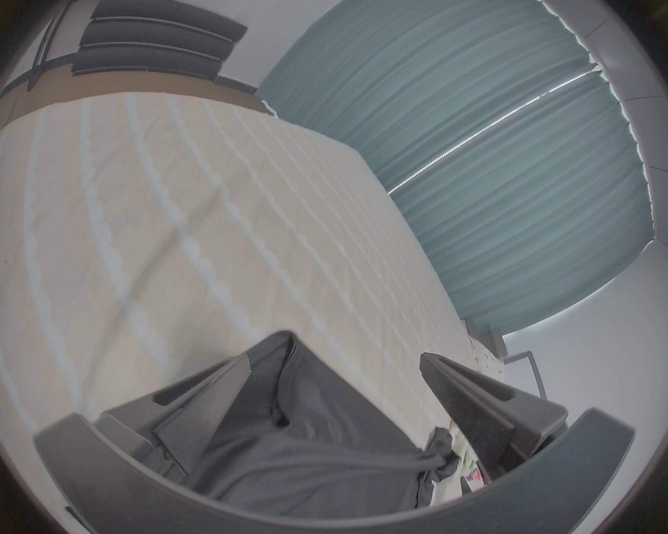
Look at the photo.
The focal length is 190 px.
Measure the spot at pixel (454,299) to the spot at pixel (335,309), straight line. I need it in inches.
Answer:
I'd say 63.6 inches.
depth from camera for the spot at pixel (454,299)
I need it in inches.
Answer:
Around 58.0 inches.
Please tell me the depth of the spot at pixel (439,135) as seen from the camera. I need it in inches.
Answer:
Approximately 40.1 inches.
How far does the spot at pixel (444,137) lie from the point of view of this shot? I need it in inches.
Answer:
Close to 39.8 inches.
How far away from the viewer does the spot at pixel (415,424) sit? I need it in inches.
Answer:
Somewhere near 11.4 inches.
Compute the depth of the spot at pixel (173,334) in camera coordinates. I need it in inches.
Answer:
I'd say 4.6 inches.
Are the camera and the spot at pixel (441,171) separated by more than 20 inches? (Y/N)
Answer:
Y
